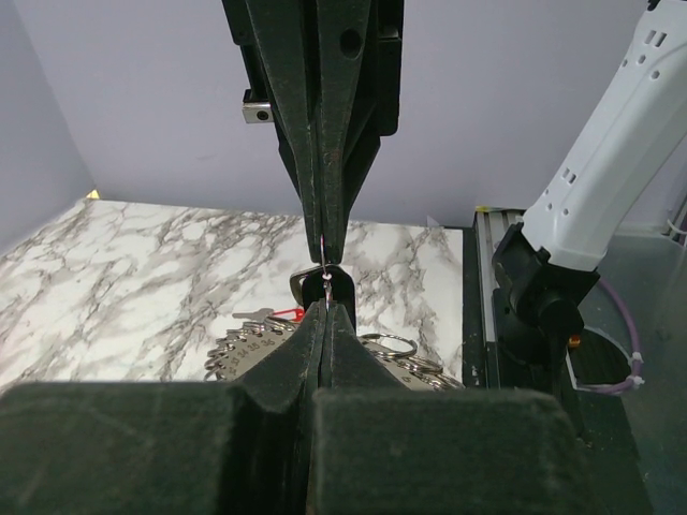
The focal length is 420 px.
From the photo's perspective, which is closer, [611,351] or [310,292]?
[310,292]

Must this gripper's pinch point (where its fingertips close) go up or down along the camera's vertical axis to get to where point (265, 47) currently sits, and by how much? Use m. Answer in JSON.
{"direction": "up", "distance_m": 0.097}

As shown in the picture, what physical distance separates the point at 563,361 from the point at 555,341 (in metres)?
0.061

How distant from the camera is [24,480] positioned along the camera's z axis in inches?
1.15

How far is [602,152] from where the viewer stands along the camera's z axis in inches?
12.34

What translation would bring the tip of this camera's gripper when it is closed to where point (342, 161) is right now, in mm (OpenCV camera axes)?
(5, -59, 18)

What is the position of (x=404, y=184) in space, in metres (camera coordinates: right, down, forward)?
(0.098, -0.133, 0.711)

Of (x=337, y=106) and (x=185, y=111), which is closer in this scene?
(x=337, y=106)

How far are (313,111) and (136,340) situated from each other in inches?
17.64

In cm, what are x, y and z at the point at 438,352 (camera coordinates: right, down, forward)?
(10.4, 10.2, 47.6)

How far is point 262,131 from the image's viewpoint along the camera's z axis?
2.314ft

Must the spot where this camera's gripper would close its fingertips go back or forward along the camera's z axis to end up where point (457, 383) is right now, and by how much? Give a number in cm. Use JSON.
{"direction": "forward", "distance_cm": 28.6}

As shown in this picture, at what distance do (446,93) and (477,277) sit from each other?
0.271m

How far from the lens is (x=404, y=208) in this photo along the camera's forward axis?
738 millimetres

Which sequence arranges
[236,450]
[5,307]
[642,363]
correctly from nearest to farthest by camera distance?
[236,450] → [642,363] → [5,307]

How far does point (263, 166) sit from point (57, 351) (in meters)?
0.419

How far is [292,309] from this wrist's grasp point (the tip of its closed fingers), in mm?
397

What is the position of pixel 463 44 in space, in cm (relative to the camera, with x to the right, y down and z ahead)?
(15.9, -29.7, 56.8)

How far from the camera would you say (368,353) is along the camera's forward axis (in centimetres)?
9.8

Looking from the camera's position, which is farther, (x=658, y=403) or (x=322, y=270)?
(x=658, y=403)

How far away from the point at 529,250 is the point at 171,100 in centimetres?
61.8

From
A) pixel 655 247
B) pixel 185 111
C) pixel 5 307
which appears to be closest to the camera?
pixel 5 307

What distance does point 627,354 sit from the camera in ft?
1.513

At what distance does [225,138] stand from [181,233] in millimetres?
180

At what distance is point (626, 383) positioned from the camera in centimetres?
42.4

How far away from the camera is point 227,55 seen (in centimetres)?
63.8

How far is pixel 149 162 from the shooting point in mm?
782
